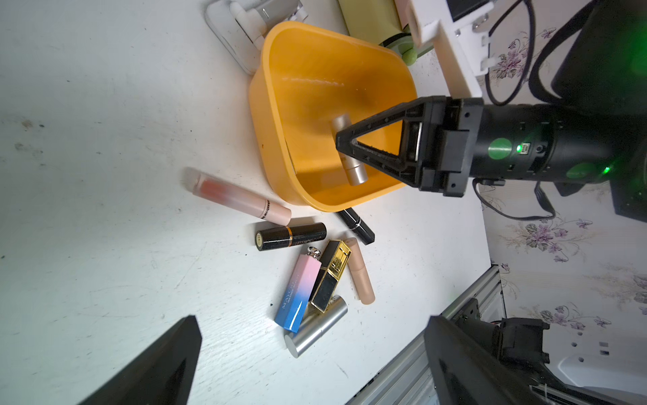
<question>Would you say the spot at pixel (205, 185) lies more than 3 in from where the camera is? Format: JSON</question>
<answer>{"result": true}</answer>
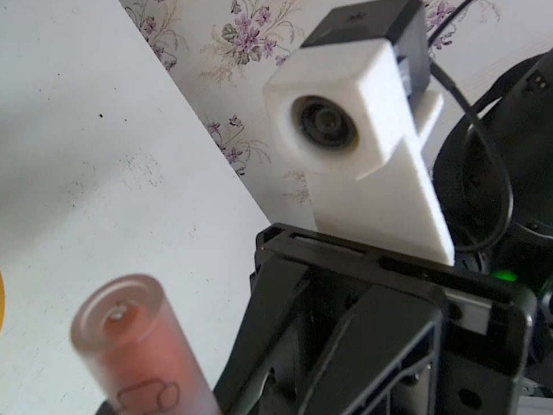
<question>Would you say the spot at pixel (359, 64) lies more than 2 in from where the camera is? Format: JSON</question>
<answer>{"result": true}</answer>
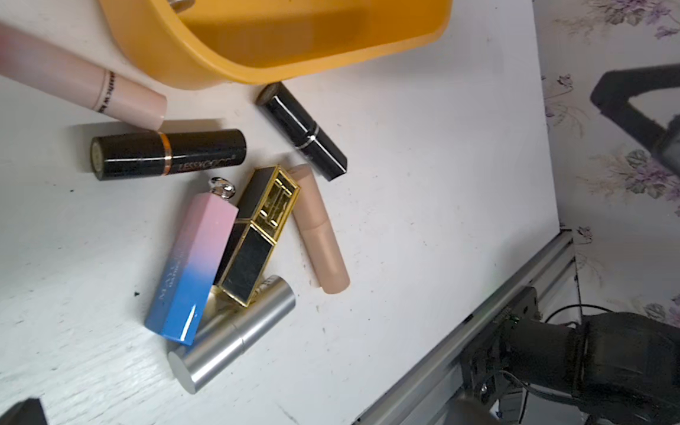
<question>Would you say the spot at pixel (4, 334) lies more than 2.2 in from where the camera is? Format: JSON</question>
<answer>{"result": true}</answer>
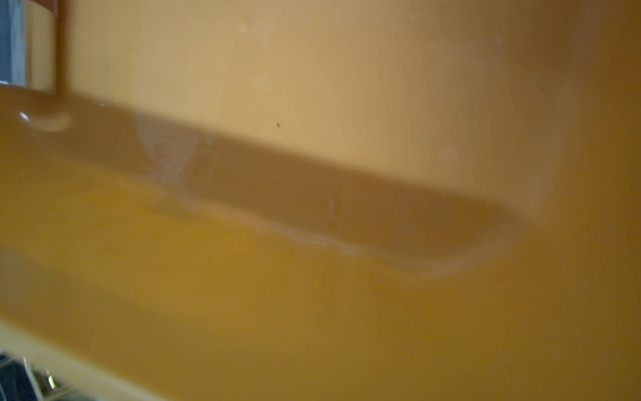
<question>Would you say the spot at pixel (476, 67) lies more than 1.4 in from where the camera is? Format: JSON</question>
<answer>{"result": true}</answer>
